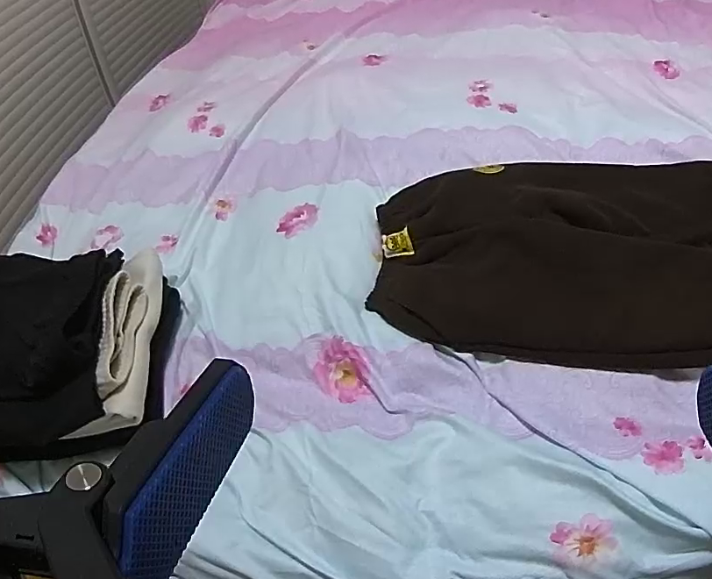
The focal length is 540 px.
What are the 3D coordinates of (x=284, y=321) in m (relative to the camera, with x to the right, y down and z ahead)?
(-0.090, 0.041, 0.674)

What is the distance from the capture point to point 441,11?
45.29 inches

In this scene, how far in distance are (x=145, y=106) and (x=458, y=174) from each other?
81.4cm

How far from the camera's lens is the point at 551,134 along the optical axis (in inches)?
30.44

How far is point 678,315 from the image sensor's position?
1.691 ft

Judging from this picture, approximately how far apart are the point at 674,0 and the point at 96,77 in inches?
75.45

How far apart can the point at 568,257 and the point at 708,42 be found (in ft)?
2.425

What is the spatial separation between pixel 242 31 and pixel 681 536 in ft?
4.711

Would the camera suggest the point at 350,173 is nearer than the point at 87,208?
Yes

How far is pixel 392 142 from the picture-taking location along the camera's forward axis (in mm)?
839

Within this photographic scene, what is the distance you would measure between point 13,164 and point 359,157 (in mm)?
1248

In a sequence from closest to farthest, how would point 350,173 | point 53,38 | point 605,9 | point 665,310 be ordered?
1. point 665,310
2. point 350,173
3. point 605,9
4. point 53,38

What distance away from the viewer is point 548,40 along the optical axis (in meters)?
0.963

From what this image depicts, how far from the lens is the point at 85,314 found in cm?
59.3

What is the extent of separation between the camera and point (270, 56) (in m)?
1.163

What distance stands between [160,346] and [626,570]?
592mm

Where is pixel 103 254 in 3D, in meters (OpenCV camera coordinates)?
(-0.332, -0.034, 0.652)

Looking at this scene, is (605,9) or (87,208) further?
(605,9)

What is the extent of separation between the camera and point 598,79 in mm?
849

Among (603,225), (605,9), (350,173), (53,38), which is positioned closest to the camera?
(603,225)

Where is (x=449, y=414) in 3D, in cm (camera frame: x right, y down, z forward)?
(9.5, 13.4, 56.0)

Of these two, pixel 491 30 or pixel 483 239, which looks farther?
pixel 491 30

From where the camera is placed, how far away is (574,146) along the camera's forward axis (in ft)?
2.468
